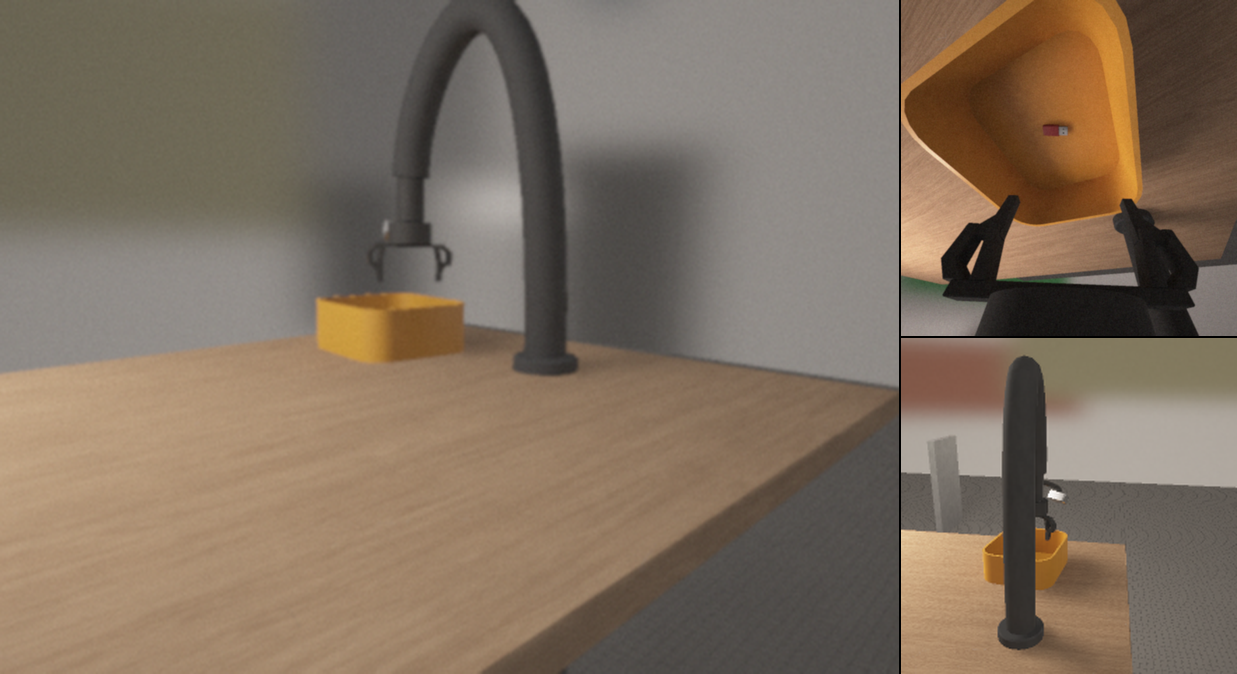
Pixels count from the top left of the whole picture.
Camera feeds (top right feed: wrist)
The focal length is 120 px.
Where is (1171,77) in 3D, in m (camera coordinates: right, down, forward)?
(0.112, -0.100, 0.137)

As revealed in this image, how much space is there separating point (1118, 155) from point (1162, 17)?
0.469ft

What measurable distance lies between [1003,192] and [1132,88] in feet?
0.64

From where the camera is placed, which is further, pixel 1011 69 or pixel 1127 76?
pixel 1011 69

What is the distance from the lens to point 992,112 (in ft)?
0.55

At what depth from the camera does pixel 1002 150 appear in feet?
0.66

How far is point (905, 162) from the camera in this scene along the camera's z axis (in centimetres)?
23.3

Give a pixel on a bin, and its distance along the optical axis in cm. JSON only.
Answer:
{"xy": [1028, 89], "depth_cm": 14.8}

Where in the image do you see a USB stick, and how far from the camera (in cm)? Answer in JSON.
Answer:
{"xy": [1054, 130], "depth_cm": 16.8}

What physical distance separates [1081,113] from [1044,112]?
0.05 meters

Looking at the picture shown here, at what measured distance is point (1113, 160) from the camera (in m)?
0.20

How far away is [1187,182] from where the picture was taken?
8.96 inches

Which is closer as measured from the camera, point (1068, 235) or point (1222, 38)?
point (1222, 38)

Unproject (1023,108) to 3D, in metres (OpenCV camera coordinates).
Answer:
(-0.060, -0.077, 0.161)

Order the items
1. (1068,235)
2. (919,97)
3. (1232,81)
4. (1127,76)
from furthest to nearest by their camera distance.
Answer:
(1068,235) > (1232,81) > (919,97) > (1127,76)

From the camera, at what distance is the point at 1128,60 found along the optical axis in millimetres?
73

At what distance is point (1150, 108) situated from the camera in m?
0.16

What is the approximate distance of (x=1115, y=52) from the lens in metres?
0.08

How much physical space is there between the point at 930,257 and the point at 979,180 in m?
0.82
